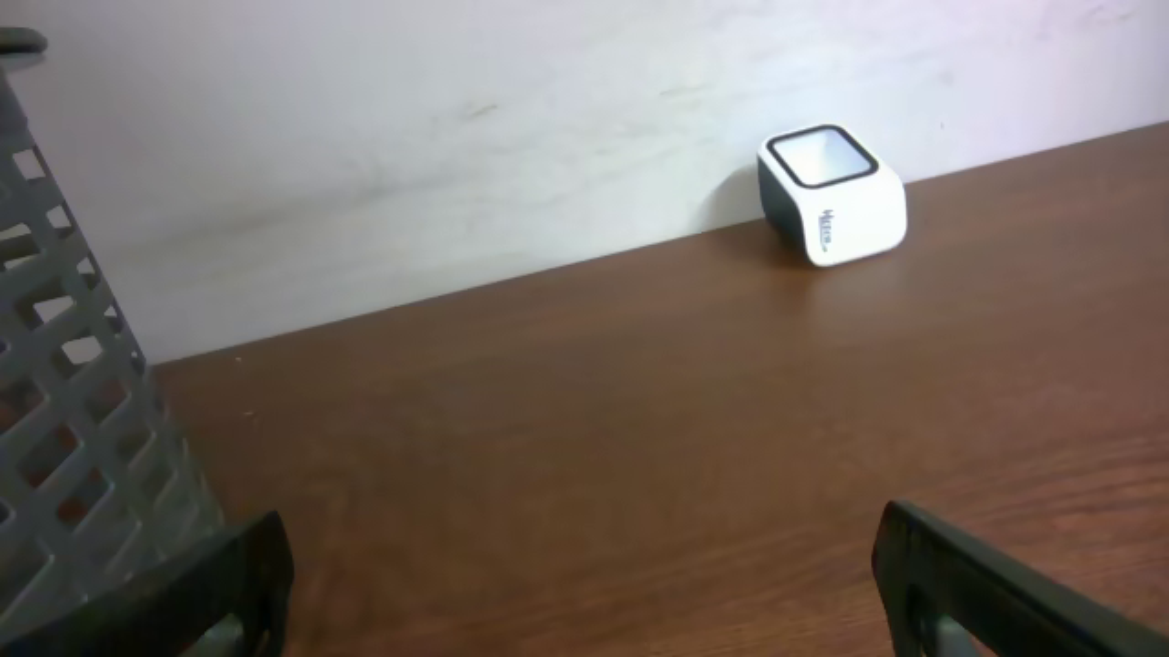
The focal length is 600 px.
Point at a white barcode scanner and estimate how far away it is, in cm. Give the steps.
Location: (830, 188)
Edge pixels: (766, 210), (897, 177)
Apparent span = √((897 − 766)² + (210 − 177)²) = 135 px
True span ≈ 11.2 cm
Depth = focal length × true span / apparent span = 600 × 11.2 / 135 = 49.8 cm
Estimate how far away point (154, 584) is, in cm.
6.8
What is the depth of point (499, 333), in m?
0.53
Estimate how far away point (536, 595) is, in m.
0.29
